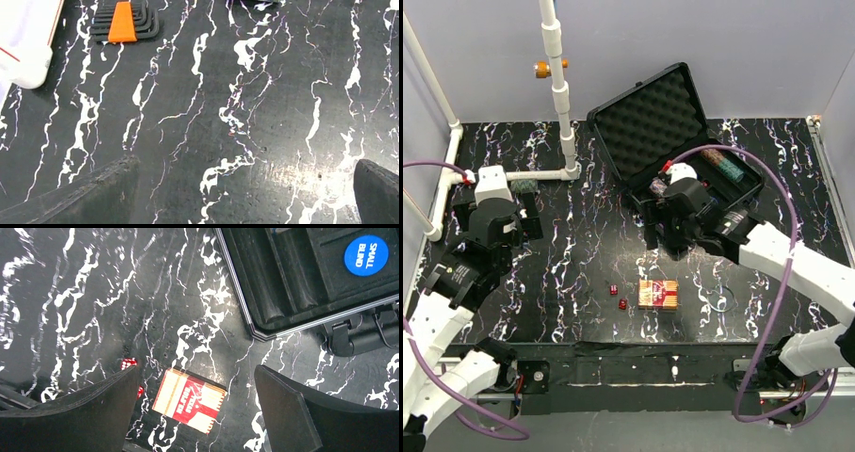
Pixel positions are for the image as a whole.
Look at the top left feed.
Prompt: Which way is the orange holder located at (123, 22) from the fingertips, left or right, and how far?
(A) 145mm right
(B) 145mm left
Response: B

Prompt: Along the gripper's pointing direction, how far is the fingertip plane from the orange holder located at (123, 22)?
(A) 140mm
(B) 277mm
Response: B

